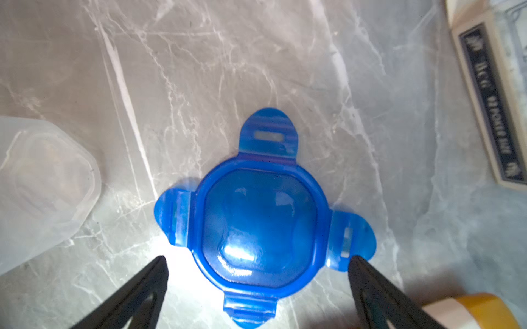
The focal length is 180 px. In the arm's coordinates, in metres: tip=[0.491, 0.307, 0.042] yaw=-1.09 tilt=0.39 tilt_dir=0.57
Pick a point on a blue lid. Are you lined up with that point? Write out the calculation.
Blue lid: at (261, 225)
Going straight down, the gripper lands at: (260, 245)
Error right in the image ≈ 0.001 m
Error up in the image ≈ 0.012 m
Image right, in the arm's axes = (cos(yaw), sin(yaw)) = (cos(-1.09), sin(-1.09)) = (0.462, -0.887)
Image up, in the arm's axes = (-sin(yaw), cos(yaw)) = (0.887, 0.462)
Move = error right · image right + error up · image up = 0.001 · (0.462, -0.887) + 0.012 · (0.887, 0.462) = (0.011, 0.005) m
Target = tip + move = (0.491, 0.307) + (0.011, 0.005) = (0.502, 0.312) m
Distance to move = √(0.011² + 0.005²) = 0.012 m
Lined up (within 0.02 m)? 0.012 < 0.02, so yes
